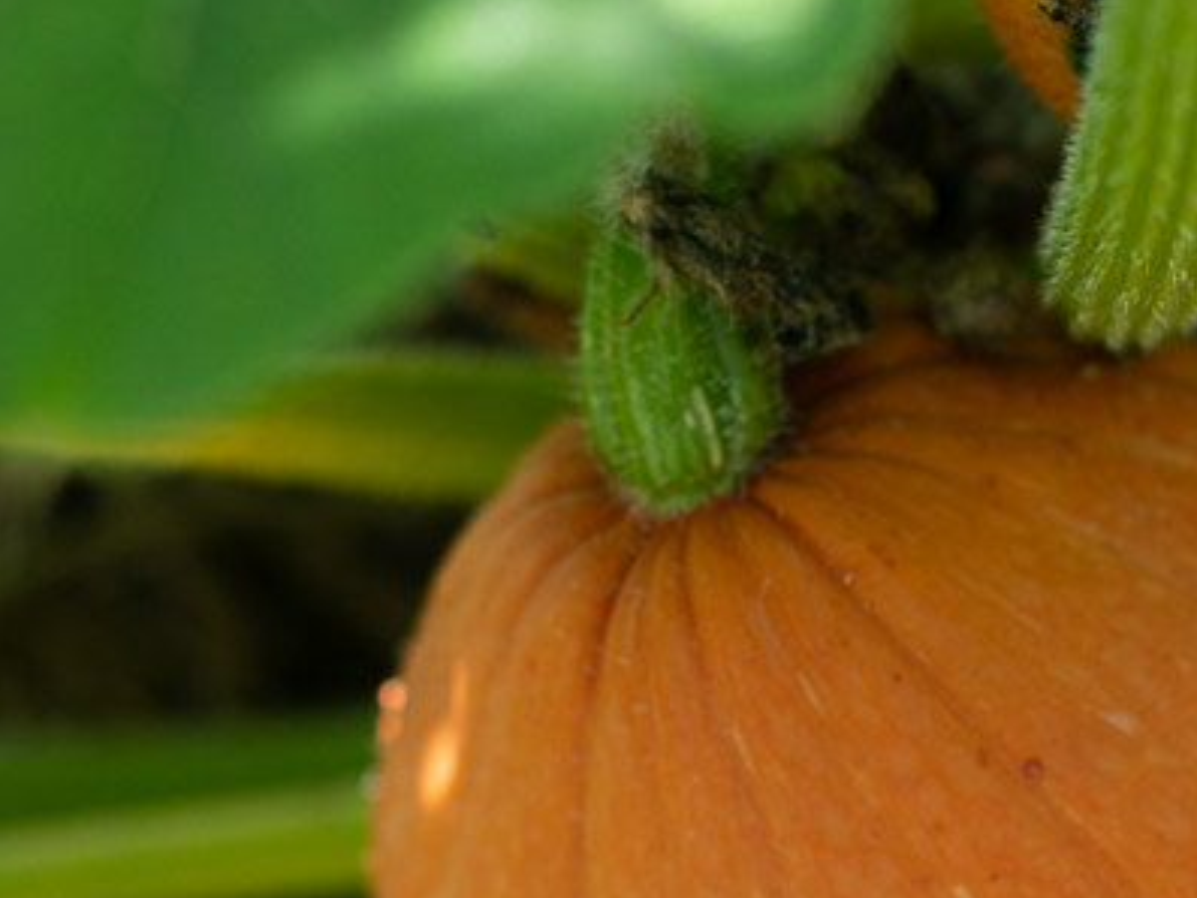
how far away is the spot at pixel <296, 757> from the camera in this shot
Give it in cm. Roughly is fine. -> 95 cm
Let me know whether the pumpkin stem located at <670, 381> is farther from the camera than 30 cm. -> yes
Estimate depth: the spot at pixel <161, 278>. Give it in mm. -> 496 mm
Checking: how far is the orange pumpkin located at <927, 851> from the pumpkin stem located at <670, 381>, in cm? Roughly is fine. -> 9 cm
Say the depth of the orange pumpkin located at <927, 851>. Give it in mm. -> 671 mm
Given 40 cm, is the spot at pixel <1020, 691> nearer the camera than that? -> no
